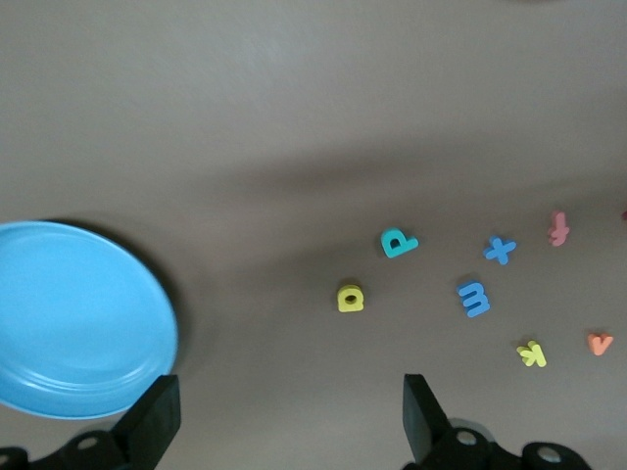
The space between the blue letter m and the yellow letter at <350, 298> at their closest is 9.3 cm.
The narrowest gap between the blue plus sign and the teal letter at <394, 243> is 6.6 cm.
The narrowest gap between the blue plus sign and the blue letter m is 2.5 cm.
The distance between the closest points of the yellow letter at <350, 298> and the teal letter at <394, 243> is 4.1 cm.
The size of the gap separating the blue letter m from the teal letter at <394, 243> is 6.6 cm.
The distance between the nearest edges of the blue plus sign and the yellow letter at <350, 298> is 12.0 cm.
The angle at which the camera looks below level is 71°.
